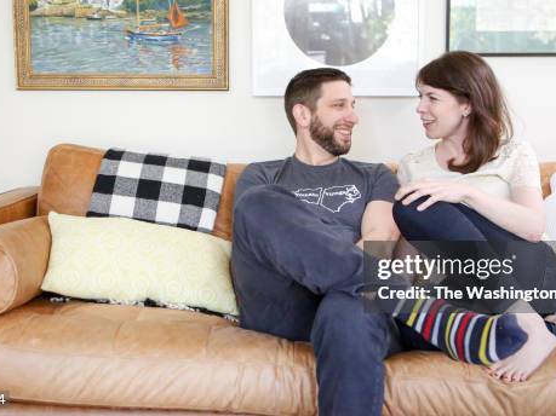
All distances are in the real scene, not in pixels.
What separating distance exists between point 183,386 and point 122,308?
0.39m

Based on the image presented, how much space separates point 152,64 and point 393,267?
141 centimetres

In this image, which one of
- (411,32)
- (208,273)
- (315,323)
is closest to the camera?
(315,323)

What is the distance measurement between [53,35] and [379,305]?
5.72 feet

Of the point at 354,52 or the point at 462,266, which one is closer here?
the point at 462,266

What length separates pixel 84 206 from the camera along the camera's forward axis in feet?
7.28

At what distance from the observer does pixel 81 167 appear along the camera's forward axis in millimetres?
2259

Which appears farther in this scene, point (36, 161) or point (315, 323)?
point (36, 161)

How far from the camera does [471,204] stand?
1672mm

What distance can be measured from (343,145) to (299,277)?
73 centimetres

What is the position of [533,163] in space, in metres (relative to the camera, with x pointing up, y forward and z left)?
(0.13, 1.84, -0.73)

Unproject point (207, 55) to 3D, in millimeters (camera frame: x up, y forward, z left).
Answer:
(584, 2487, 267)

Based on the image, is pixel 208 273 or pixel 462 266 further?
pixel 208 273

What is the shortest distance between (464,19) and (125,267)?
1.55 m

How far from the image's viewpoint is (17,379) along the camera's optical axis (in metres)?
1.57

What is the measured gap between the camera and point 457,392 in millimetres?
1464

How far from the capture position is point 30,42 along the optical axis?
2.52m

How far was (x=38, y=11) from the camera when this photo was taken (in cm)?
251

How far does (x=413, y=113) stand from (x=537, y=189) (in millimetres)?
811

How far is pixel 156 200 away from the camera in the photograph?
7.14 ft

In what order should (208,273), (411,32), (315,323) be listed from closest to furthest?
(315,323)
(208,273)
(411,32)

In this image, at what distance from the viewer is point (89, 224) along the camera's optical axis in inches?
76.9

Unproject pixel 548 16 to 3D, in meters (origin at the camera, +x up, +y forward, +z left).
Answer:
(0.72, 2.42, -1.02)
